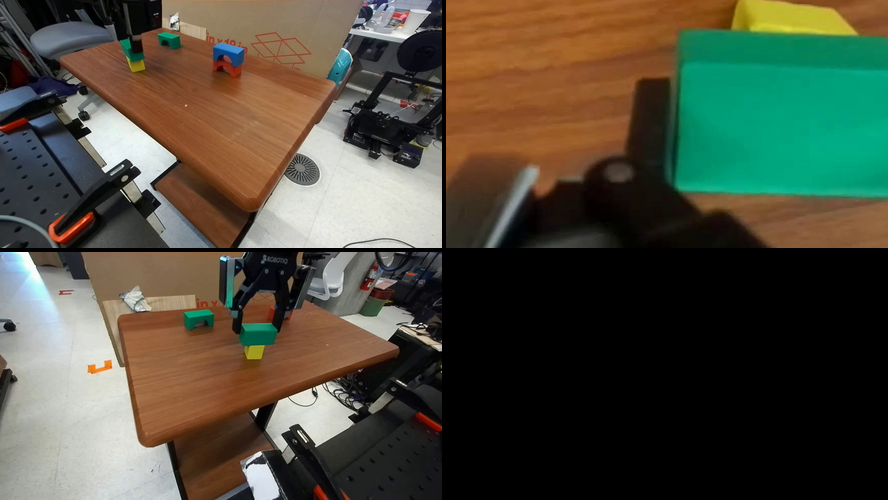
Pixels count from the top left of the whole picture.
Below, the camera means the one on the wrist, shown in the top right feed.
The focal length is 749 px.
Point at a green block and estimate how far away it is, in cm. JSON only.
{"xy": [815, 126], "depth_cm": 15.2}
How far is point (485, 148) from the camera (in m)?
0.220
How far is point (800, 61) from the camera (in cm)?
15.4
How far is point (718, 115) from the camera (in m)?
0.150
